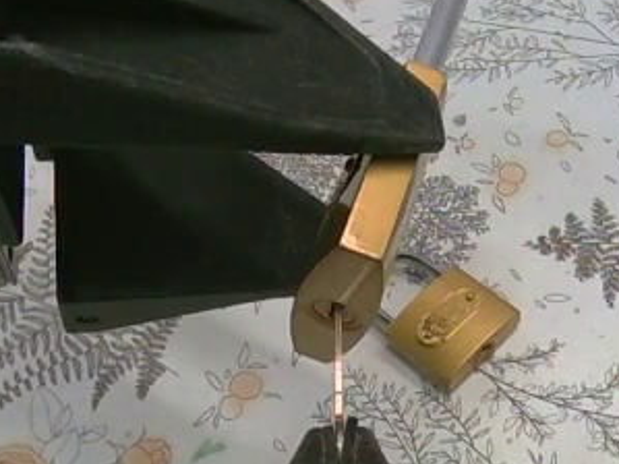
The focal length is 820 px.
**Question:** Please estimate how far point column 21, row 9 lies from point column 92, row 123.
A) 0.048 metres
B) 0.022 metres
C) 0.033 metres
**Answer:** B

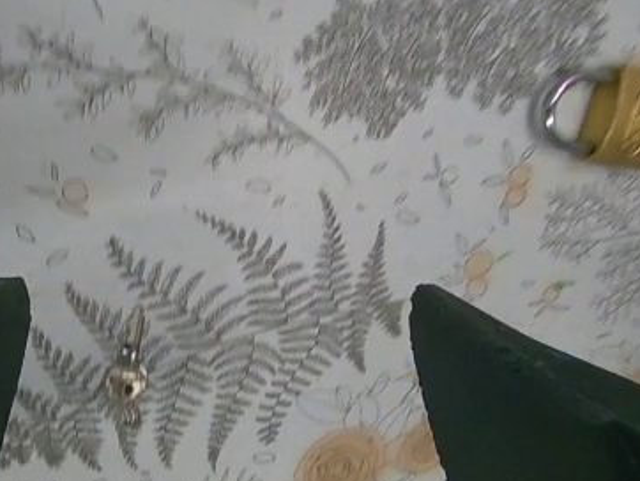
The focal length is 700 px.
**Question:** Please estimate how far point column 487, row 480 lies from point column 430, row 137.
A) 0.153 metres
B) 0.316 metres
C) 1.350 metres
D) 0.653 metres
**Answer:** A

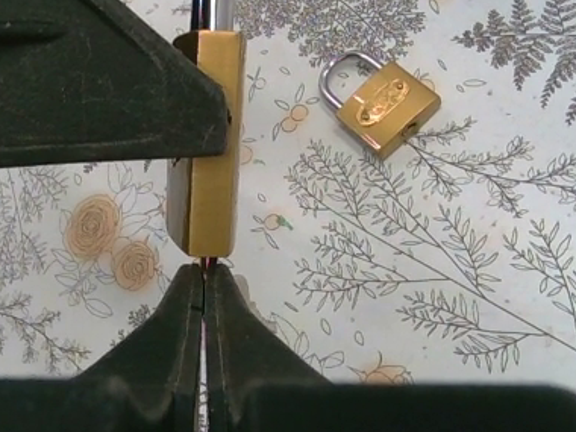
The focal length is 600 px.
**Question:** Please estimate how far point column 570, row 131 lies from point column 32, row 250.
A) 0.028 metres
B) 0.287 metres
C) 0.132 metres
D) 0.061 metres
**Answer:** B

